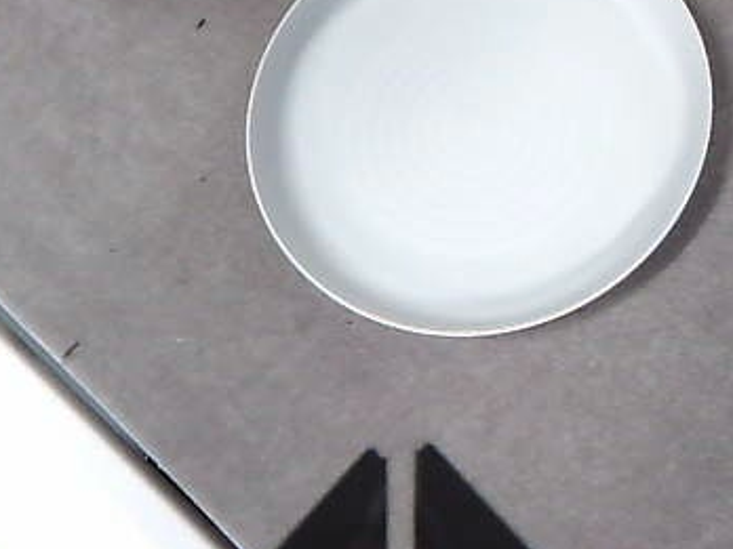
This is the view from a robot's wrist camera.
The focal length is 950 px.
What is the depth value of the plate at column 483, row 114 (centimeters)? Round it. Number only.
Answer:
39
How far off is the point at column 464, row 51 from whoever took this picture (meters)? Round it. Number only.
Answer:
0.40
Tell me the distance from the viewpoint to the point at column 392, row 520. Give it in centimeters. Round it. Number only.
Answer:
36
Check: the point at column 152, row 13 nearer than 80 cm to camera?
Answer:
yes
